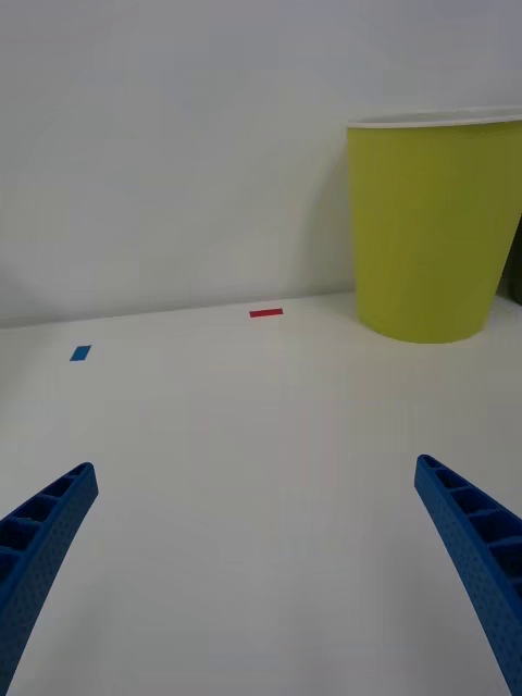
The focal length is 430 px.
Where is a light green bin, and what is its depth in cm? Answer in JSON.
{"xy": [430, 228], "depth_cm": 41.9}
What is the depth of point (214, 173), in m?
0.545
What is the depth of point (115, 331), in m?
0.582
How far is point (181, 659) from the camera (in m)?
0.230
